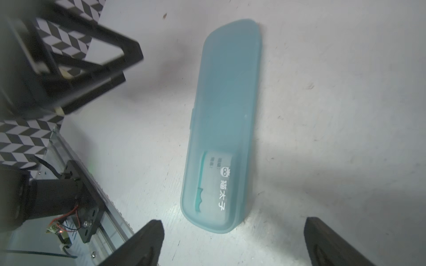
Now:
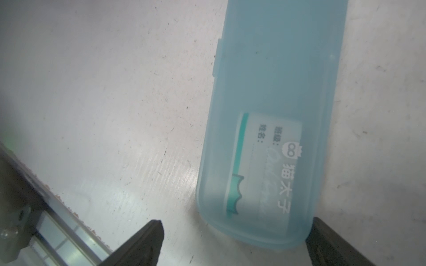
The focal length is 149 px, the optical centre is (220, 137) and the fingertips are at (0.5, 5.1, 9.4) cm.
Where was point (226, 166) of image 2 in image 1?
[194, 183]
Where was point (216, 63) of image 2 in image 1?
[191, 122]
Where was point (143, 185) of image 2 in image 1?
[155, 194]
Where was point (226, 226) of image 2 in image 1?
[196, 220]
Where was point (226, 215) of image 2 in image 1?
[195, 213]
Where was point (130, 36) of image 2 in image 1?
[152, 103]
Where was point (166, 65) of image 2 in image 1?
[169, 120]
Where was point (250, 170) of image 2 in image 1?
[206, 184]
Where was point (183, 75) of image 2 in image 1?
[178, 126]
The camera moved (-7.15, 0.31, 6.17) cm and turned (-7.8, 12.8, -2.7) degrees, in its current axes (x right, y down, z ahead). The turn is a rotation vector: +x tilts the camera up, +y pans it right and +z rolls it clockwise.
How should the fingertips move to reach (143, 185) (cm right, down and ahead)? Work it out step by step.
In image 1: (155, 194)
Lens distortion: small
Corrected for the turn = (155, 194) rotated by (7.8, -12.8, 2.7) degrees = (112, 174)
Shift in x = 112 - 143 = -31 px
Pixels from centre = 112 - 220 = -108 px
Depth = (focal length × move right - pixels from centre × move ahead) / shift = (149 × (-7.15) - (-108) × 6.17) / (-31) = (-1065.35 - (-666.36)) / (-31) = -398.99 / (-31) = 12.9 cm
Right of the camera ≈ -6.6 cm
Down from the camera ≈ 3.9 cm
Offset = (right, down, depth) - fingertips = (-6.6, 3.9, 12.9) - (0.5, 5.1, 9.4) = (-7.1, -1.2, 3.5) cm
Between the fingers? no
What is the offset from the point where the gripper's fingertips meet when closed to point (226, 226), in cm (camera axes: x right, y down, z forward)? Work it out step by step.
In image 1: (196, 220)
Lens distortion: small
Corrected for the turn = (196, 220) rotated by (7.8, -12.8, 2.7) degrees = (159, 197)
Shift in x = 159 - 226 = -67 px
Pixels from centre = 159 - 220 = -61 px
Depth = (focal length × move right - pixels from centre × move ahead) / shift = (149 × (-7.15) - (-61) × 6.17) / (-67) = (-1065.35 - (-376.37)) / (-67) = -688.98 / (-67) = 10.3 cm
Right of the camera ≈ 0.5 cm
Down from the camera ≈ 5.7 cm
Offset = (right, down, depth) - fingertips = (0.5, 5.7, 10.3) - (0.5, 5.1, 9.4) = (0.0, 0.6, 0.9) cm
Between the fingers? maybe
